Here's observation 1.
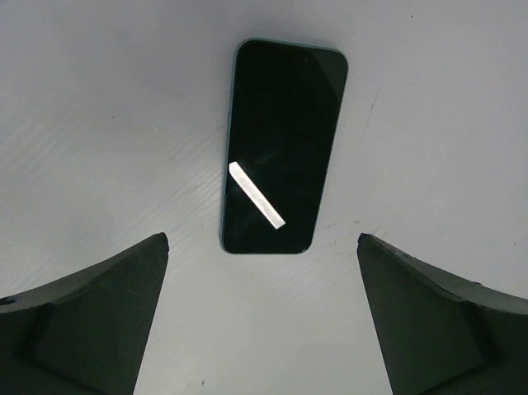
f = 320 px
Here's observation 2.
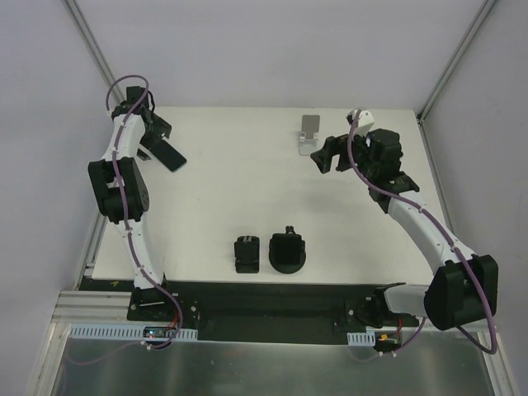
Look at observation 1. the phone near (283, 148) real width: 7.1 centimeters
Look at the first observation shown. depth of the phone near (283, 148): 21.7 centimeters
